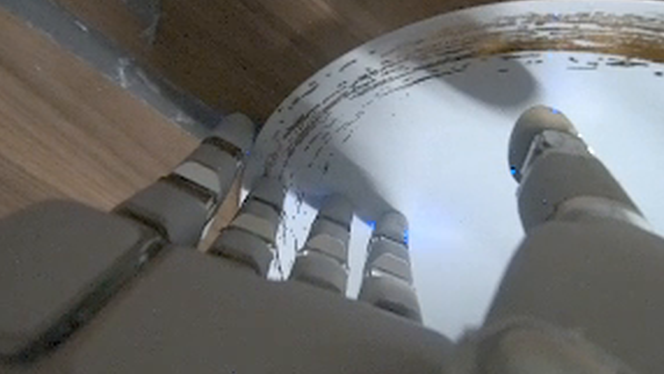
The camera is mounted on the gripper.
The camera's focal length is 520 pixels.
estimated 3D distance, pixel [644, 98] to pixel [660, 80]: 6 millimeters
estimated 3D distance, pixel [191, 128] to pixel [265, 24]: 46 millimeters
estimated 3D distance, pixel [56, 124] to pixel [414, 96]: 123 millimeters
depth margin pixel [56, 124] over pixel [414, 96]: 36 millimeters
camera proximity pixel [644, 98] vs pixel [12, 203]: pixel [644, 98]
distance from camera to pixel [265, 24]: 145 millimeters
